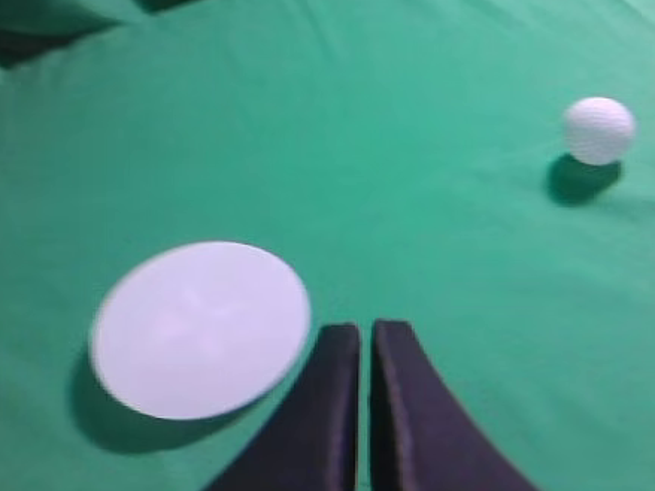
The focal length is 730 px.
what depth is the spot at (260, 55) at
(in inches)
24.1

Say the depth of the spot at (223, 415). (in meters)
0.382

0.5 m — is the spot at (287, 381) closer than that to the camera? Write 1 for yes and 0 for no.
1

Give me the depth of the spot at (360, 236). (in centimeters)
44.2

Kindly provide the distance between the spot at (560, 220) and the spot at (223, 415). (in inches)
8.3

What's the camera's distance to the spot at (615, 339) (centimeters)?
35.5

